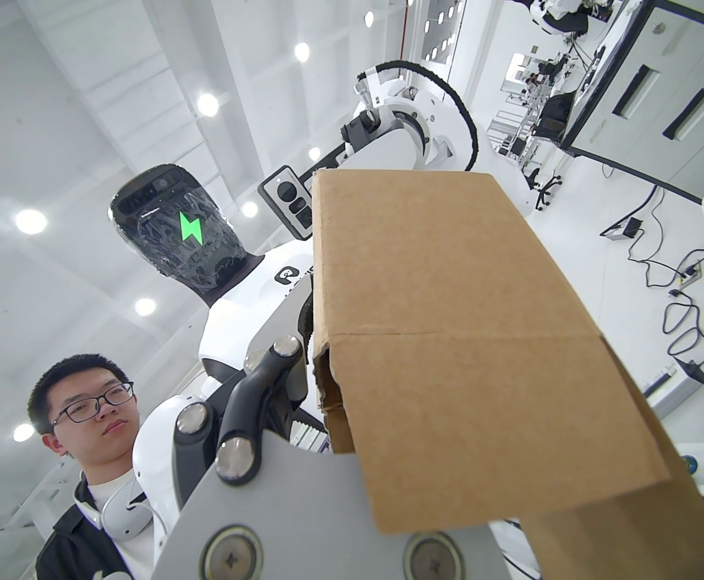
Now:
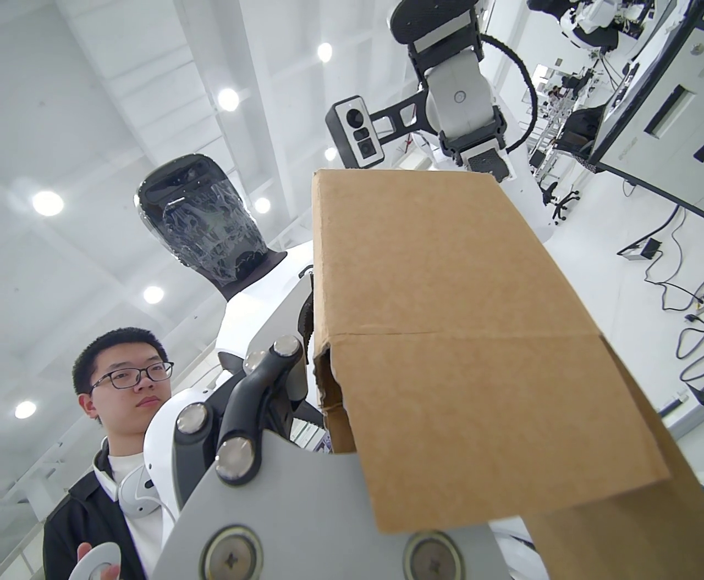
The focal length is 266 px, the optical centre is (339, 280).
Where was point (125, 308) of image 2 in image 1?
[117, 322]
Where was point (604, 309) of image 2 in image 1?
[591, 290]
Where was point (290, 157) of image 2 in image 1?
[274, 160]
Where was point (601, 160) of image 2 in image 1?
[573, 144]
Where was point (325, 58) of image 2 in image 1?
[302, 58]
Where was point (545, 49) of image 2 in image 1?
[520, 37]
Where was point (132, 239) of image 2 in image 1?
[119, 252]
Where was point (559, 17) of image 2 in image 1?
[528, 5]
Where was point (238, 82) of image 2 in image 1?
[217, 86]
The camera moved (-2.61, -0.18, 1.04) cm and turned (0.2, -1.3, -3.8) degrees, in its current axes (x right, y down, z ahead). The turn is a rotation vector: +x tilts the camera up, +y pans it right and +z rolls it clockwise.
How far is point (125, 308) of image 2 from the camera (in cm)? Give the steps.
Same point in image 1: (117, 322)
Lens distortion: small
Without the rotation = (117, 322) rotated by (-0.2, 1.3, 3.8) degrees = (125, 308)
Parallax in x = 125 - 125 = 0 px, too small to triangulate
Depth by eye: about 343.7 cm
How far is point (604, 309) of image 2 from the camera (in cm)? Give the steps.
Same point in image 1: (591, 290)
Lens distortion: too large to triangulate
Depth by eye: about 167.8 cm
